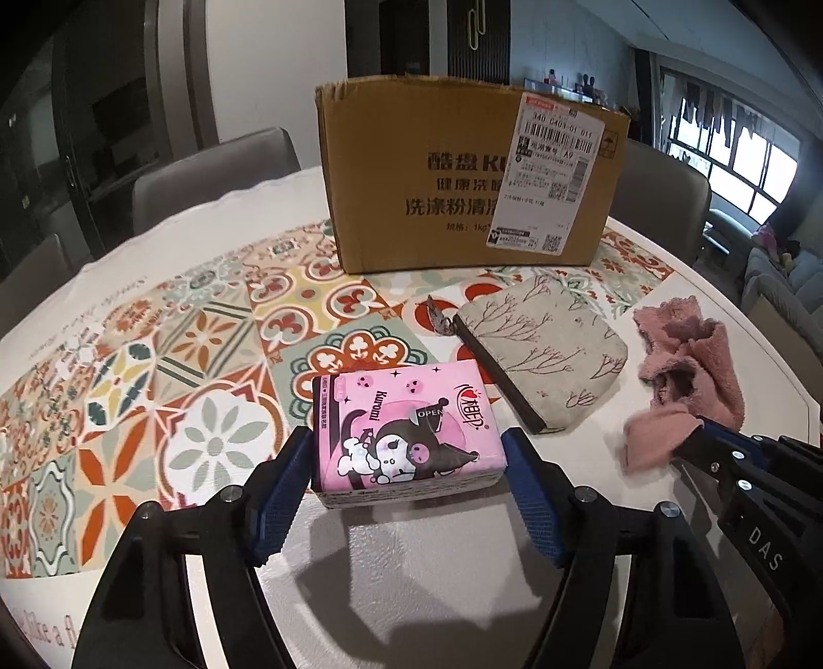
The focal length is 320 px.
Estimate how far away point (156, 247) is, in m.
0.348
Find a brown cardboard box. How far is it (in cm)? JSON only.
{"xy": [381, 126], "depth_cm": 16.0}
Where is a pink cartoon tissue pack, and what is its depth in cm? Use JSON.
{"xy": [404, 433], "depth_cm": 11.3}
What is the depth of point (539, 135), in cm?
16.8
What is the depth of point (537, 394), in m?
0.152
